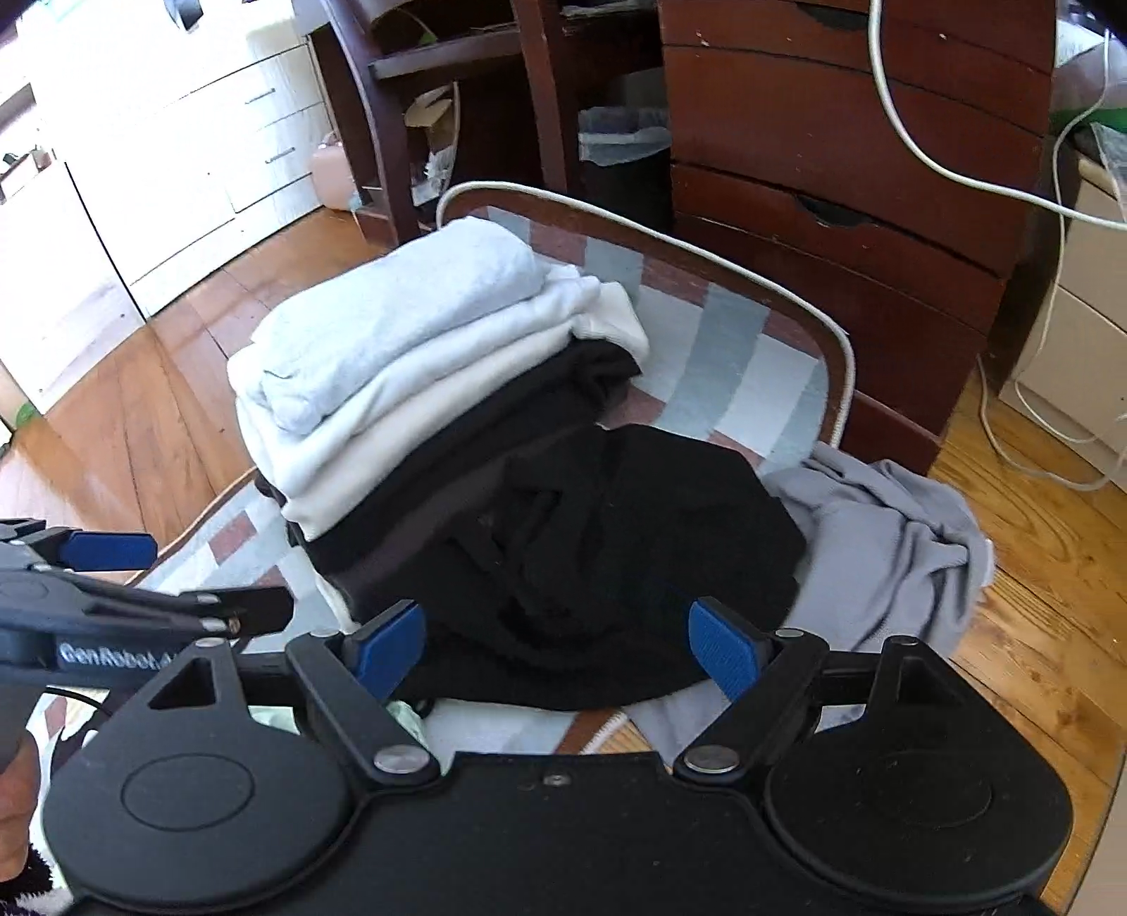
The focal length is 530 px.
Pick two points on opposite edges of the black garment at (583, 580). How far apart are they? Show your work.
True size ≈ 22.2 cm
Endpoints: (529, 457), (637, 700)
Size in the image = √((637 - 529)² + (700 - 457)²) = 266 px
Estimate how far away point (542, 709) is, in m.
0.41
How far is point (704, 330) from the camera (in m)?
0.52
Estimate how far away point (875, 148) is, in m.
0.31
